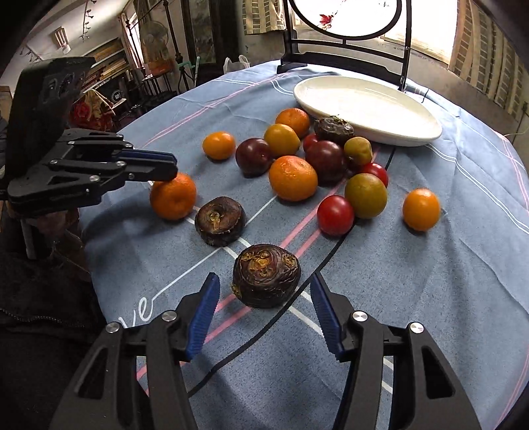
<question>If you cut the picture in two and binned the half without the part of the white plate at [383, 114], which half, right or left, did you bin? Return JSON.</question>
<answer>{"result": "left"}</answer>
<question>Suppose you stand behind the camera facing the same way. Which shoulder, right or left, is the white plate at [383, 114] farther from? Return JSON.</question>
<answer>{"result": "left"}</answer>
